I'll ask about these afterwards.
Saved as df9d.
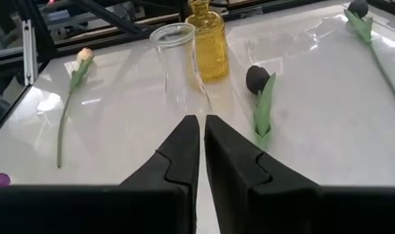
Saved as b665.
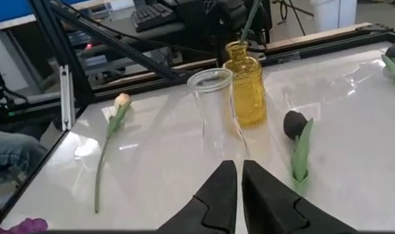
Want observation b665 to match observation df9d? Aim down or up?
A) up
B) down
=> B
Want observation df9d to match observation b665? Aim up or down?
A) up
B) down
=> A
